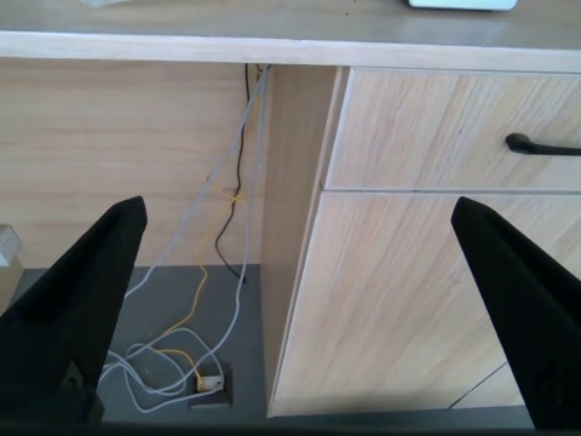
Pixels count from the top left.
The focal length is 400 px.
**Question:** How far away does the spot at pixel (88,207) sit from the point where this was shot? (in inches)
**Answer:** 45.6 in

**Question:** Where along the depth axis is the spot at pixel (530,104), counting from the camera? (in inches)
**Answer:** 14.8 in

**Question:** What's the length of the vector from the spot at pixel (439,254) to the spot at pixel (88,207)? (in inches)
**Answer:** 39.9 in

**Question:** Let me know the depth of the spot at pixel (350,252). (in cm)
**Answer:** 52.8 cm

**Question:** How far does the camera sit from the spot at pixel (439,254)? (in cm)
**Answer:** 53.8 cm

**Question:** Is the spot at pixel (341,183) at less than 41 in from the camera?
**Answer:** yes

